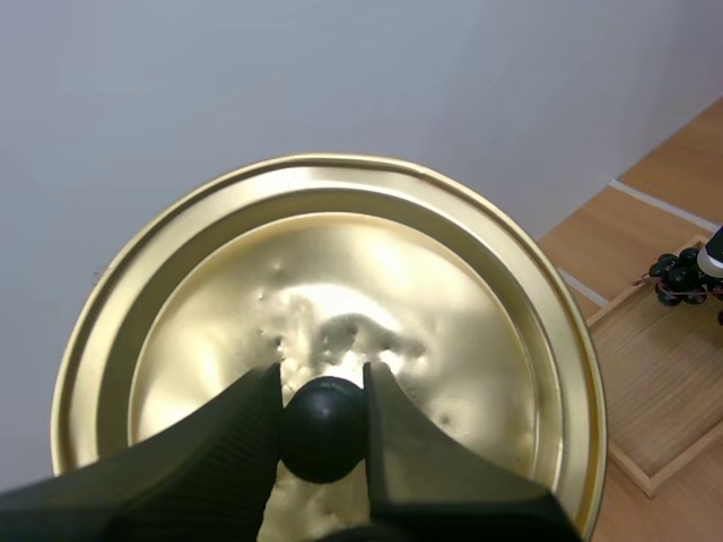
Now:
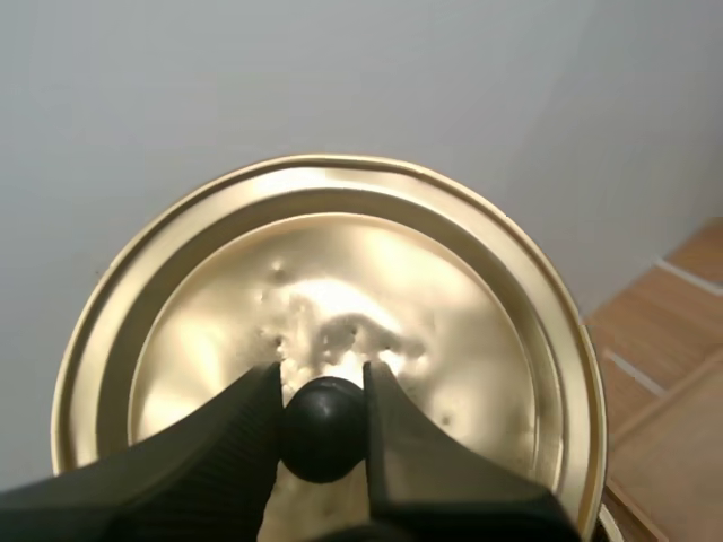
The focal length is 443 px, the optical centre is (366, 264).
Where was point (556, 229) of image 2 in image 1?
[507, 141]
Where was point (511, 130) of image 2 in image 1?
[455, 25]
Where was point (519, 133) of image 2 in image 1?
[464, 29]
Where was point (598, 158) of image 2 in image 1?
[549, 64]
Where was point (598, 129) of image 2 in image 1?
[548, 30]
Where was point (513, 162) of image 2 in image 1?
[459, 62]
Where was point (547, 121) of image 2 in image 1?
[494, 17]
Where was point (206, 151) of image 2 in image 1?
[112, 26]
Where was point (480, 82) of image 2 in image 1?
out of view
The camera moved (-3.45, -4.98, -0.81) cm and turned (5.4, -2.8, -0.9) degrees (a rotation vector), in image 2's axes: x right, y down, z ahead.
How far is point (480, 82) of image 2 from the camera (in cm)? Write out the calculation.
Same point in image 1: out of view, so can't triangulate
Depth by eye ≈ 38.3 cm
